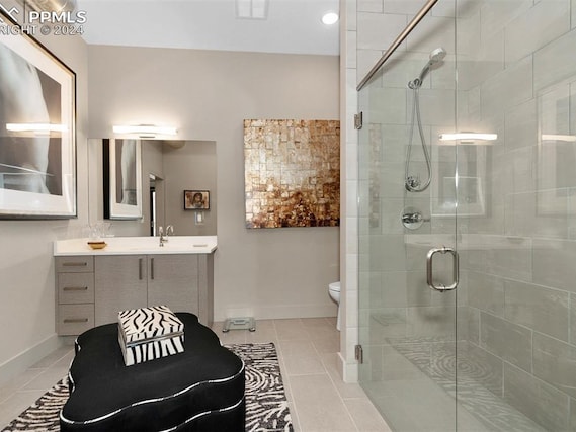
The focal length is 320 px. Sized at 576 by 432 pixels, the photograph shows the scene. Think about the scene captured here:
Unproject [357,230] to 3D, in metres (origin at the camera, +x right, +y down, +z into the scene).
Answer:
(0.47, 0.10, 2.19)

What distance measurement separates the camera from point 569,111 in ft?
4.27

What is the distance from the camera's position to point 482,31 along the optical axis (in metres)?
1.47

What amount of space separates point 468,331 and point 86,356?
1.78m

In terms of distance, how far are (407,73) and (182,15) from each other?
2257mm

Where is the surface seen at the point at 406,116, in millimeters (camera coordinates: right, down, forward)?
(610, -512, 1684)

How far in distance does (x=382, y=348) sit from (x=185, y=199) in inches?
95.6

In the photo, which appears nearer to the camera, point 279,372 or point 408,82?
point 408,82

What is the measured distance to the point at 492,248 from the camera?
1571 millimetres

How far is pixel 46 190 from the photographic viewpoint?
2.57 metres

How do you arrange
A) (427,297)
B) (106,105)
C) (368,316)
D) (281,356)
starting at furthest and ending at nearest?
(106,105) > (281,356) > (368,316) > (427,297)

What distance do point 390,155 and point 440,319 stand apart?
0.88 metres

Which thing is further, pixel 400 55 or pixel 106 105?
pixel 106 105

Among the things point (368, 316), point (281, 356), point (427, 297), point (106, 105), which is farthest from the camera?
point (106, 105)

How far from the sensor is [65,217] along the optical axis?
9.19ft

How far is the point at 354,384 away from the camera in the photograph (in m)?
2.16

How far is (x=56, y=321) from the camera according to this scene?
2.75 metres

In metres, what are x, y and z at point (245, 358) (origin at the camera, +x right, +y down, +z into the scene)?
(-0.33, 1.11, 2.52)

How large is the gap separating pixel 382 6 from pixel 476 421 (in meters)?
2.35

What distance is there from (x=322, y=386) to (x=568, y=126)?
1.91m

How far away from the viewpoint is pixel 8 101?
2.15m

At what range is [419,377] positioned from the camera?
1.53 m

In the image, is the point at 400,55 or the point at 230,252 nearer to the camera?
the point at 400,55
